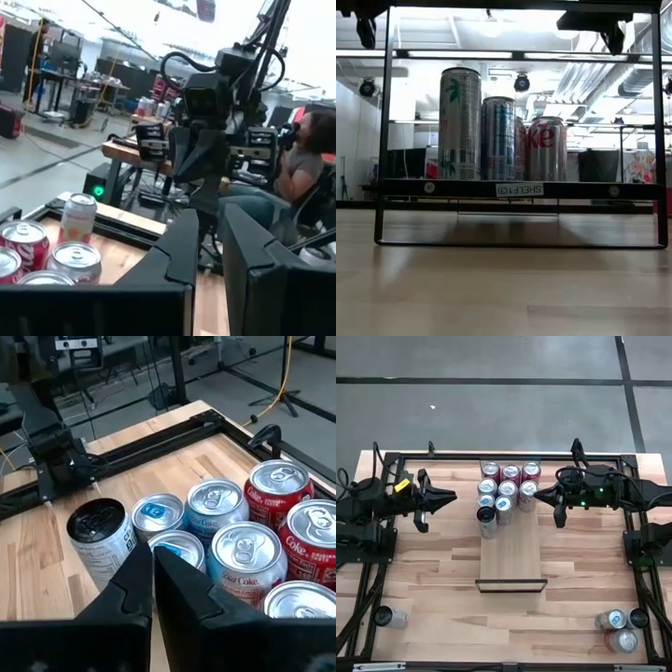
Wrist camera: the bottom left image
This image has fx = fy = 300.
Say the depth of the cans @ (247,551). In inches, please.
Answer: ~10.1 in
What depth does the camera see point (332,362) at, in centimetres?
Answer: ~282.0 cm
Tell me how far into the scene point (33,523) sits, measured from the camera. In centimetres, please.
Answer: ~58.3 cm
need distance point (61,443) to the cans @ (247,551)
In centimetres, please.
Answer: ~43.5 cm
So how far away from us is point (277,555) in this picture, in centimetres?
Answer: ~24.8 cm
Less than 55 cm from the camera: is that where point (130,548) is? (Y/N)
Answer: Y
